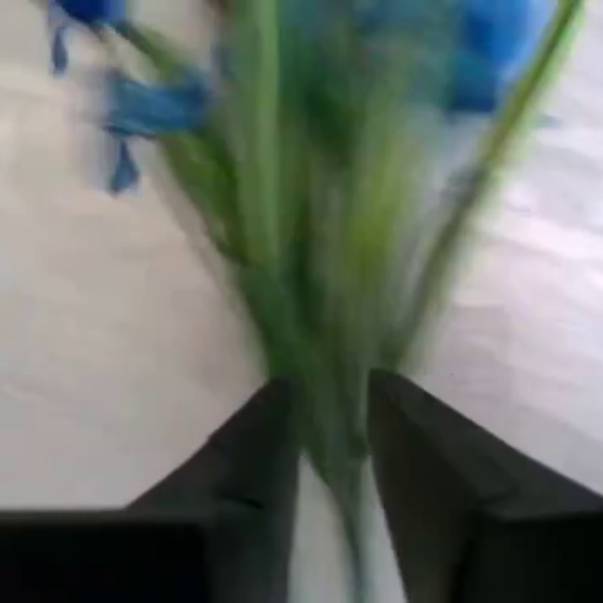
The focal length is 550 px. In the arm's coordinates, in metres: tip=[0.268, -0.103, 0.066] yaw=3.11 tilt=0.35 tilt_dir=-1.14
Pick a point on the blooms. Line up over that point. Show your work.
Blooms: pixel (474, 34)
Where the gripper would land: (354, 347)
Offset right in the image ≈ 0.037 m
Offset up in the image ≈ 0.098 m
Image right, in the arm's axes = (cos(yaw), sin(yaw)) = (cos(3.11), sin(3.11)) = (-1.000, 0.032)
Image up, in the arm's axes = (-sin(yaw), cos(yaw)) = (-0.032, -1.000)
Move = offset right * image right + offset up * image up = 0.037 * (-1.000, 0.032) + 0.098 * (-0.032, -1.000) = (-0.040, -0.097) m
Goal = tip + move = (0.268, -0.103) + (-0.040, -0.097) = (0.228, -0.200) m
Distance to move = sqrt((-0.040)^2 + (-0.097)^2) = 0.105 m
Lined up to begin with (within 0.02 m)? 0.105 >= 0.02, so no
